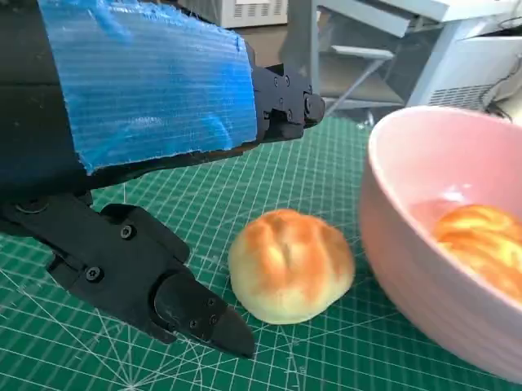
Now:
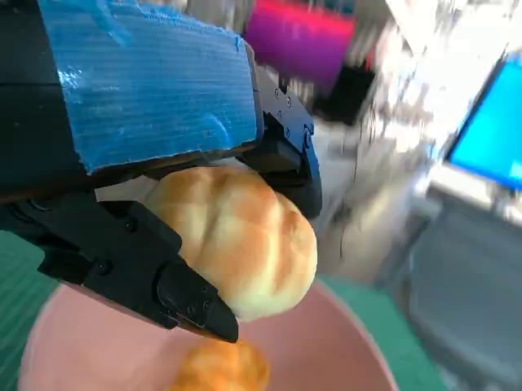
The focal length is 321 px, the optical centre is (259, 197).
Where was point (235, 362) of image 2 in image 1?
[501, 227]
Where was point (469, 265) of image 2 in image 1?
out of view
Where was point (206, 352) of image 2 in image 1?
[467, 217]
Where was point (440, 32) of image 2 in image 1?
out of view
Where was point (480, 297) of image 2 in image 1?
out of view
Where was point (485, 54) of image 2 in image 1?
out of view
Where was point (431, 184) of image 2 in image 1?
out of view
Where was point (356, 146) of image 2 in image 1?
out of view
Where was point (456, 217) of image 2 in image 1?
out of view
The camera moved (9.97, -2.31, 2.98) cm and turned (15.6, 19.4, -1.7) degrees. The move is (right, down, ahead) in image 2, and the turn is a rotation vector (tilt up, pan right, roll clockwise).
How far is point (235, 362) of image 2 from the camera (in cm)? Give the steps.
In image 1: (501, 227)
Lens distortion: small
With the camera's turn undone = (501, 227) rotated by (-15.6, -19.4, 1.7) degrees = (367, 312)
Disparity in x = 367 - 235 = 132 px
Pixels from centre = 367 - 259 = 108 px
Depth = (focal length × move right - pixels from centre × move ahead) / disparity = (321 × 9.97 - 108 × 2.98) / 132 = (3200.37 - 321.84) / 132 = 2878.53 / 132 = 21.8 cm
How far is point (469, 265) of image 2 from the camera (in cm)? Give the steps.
In image 1: out of view, so can't triangulate
Estimated depth ≈ 87.2 cm
